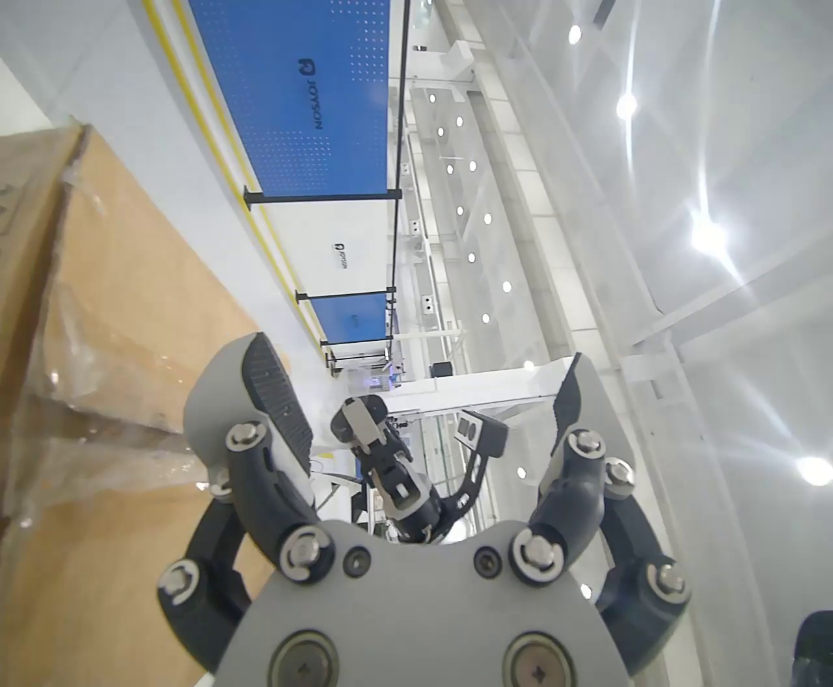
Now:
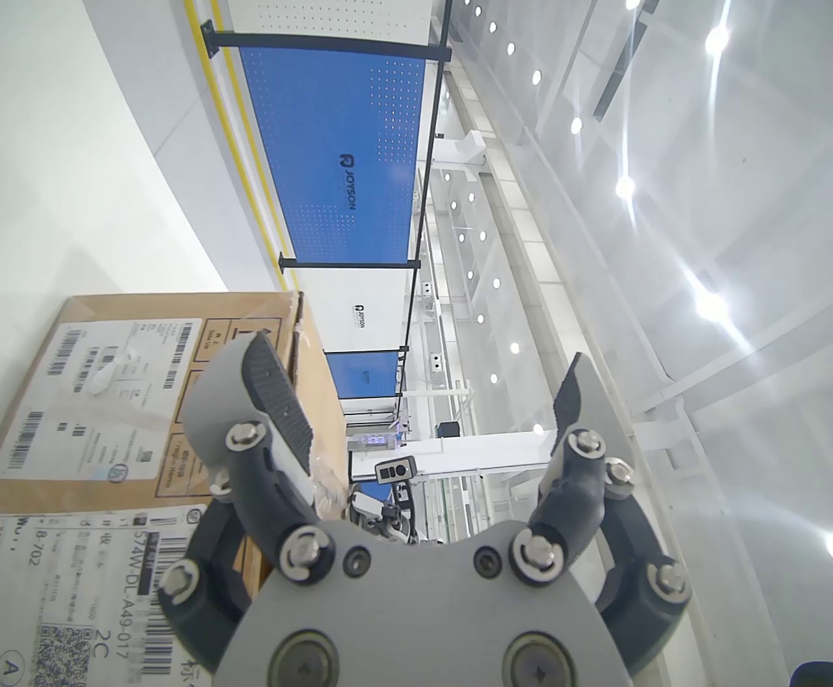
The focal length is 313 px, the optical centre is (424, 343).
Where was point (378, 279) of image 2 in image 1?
[357, 214]
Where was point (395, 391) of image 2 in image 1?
[385, 334]
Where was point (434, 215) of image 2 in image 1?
[419, 144]
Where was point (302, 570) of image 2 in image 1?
on the gripper
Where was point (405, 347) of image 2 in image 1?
[392, 288]
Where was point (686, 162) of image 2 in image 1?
[691, 78]
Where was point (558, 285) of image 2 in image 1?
[552, 218]
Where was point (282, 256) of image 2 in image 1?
[247, 190]
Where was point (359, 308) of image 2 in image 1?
[339, 247]
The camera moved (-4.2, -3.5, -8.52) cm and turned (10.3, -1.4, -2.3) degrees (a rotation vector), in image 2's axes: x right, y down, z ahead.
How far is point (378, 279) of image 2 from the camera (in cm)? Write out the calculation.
In image 1: (357, 214)
Lens distortion: small
Without the rotation = (357, 214) rotated by (-10.3, 1.4, 2.3) degrees = (372, 274)
Parallax in x = 372 - 378 = -6 px, too small to triangulate
Depth by eye ≈ 277.0 cm
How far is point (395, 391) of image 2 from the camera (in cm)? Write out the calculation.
In image 1: (385, 334)
Lens distortion: small
Without the rotation = (385, 334) rotated by (-10.3, 1.4, 2.3) degrees = (392, 389)
Parallax in x = 392 - 395 = -3 px, too small to triangulate
Depth by eye ≈ 441.2 cm
